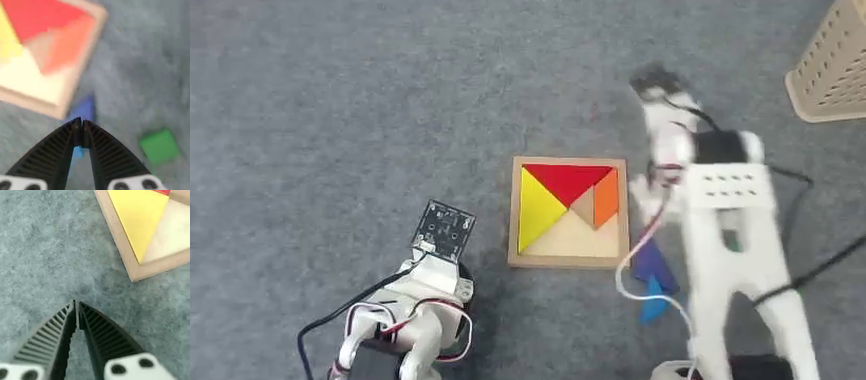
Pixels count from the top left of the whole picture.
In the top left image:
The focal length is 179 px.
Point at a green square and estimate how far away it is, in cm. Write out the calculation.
Position in the image: (159, 145)
Edge pixels: (144, 153), (175, 140)
Apparent span = sqrt((175 - 144)^2 + (153 - 140)^2) = 34 px
True span: about 3.7 cm
Depth = focal length * true span / apparent span = 179 * 3.7 / 34 = 19.5 cm
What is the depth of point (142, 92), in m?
0.193
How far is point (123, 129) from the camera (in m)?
0.204
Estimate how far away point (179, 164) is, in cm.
21.8
